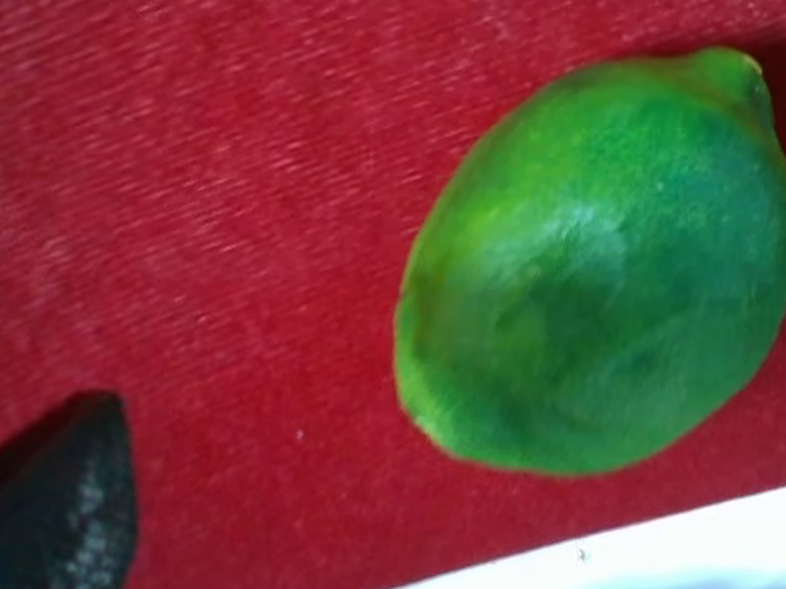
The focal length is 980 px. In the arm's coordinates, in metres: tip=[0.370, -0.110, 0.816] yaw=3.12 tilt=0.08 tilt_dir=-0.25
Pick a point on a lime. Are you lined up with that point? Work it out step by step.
Lime: at (603, 264)
Going straight down, the gripper lands at: (527, 312)
Offset right in the image ≈ 0.012 m
Offset up in the image ≈ 0.008 m
Image right, in the arm's axes = (cos(yaw), sin(yaw)) = (cos(3.12), sin(3.12)) = (-1.000, 0.022)
Image up, in the arm's axes = (-sin(yaw), cos(yaw)) = (-0.022, -1.000)
Move = offset right · image right + offset up · image up = 0.012 · (-1.000, 0.022) + 0.008 · (-0.022, -1.000) = (-0.012, -0.008) m
New position = tip + move = (0.370, -0.110) + (-0.012, -0.008) = (0.358, -0.118) m
Length of the move = √((-0.012)² + (-0.008)²) = 0.014 m
Lined up (within 0.02 m)? 0.014 < 0.02, so yes
